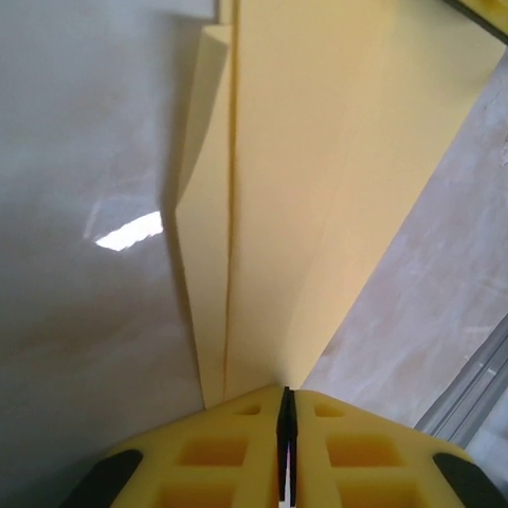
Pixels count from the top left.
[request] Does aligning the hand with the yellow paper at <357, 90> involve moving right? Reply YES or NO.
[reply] YES.
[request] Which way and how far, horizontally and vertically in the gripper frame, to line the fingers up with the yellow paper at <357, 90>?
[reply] Right by 1.3 cm; up by 6.6 cm.
